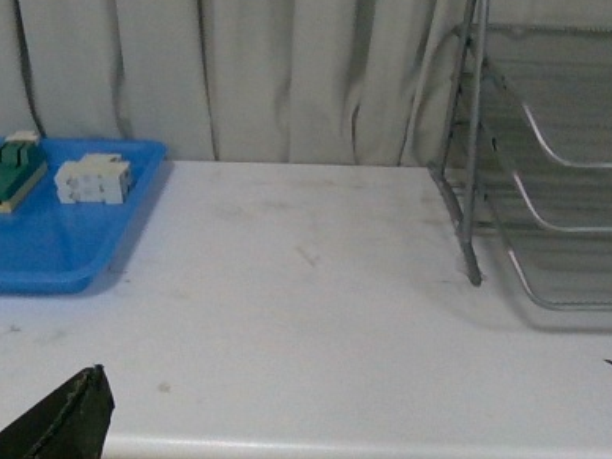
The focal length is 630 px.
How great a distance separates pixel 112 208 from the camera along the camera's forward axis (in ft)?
2.292

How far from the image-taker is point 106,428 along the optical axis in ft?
0.325

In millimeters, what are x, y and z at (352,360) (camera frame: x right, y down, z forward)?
(36, 103, 493)

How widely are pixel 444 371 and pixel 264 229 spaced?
260 mm

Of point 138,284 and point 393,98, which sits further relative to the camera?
point 393,98

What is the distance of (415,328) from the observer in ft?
1.729

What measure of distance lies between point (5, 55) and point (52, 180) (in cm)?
15.7

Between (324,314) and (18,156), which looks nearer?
(324,314)

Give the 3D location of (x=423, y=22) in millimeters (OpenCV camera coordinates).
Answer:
(129, -227, 696)

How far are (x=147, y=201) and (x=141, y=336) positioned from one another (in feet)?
0.785

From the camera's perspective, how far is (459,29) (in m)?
0.691

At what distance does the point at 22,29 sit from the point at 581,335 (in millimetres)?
686

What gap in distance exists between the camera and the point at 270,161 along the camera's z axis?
81.5 cm

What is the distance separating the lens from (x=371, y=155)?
2.609 ft

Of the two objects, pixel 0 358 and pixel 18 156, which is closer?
pixel 0 358

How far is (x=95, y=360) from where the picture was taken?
487mm

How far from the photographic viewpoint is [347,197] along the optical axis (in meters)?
0.733

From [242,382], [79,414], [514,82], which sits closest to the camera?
[79,414]

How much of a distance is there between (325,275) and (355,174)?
0.229m

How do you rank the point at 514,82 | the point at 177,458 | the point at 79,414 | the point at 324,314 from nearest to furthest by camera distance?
1. the point at 79,414
2. the point at 177,458
3. the point at 324,314
4. the point at 514,82

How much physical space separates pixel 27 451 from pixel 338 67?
2.253 ft

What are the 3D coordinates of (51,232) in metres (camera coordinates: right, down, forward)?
(-0.266, 0.004, 0.653)

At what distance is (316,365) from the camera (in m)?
0.489
